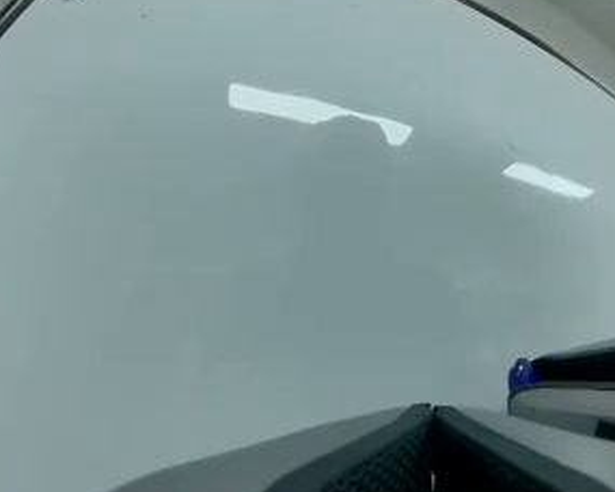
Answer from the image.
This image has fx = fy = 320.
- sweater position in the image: Sweater not visible
- board (x, y): (216,234)
